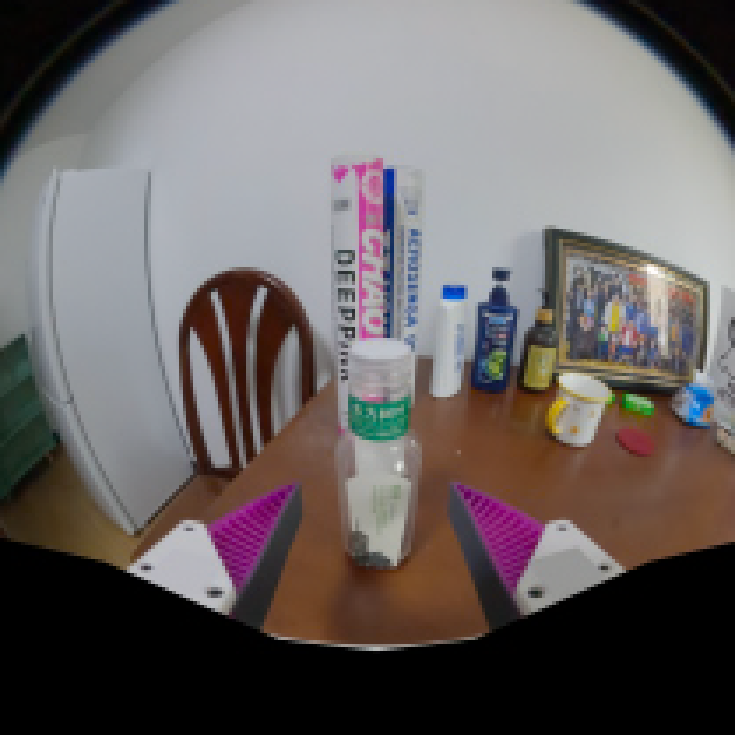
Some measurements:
Which has the larger depth value, the tall white box at (346,261) or the spot at (494,265)?
=> spot at (494,265)
How far does the brown wooden tabletop at (582,508) lie from the point of view of this shot, in inches?
=> 10.7
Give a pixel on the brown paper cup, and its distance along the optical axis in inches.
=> Not in this picture.
Would you say the spot at (395,529) sits under 6 inches away from the camera?
=> No.
Point to the dark brown chair, then give the depth in inches.
=> (240,349), 28.0 inches
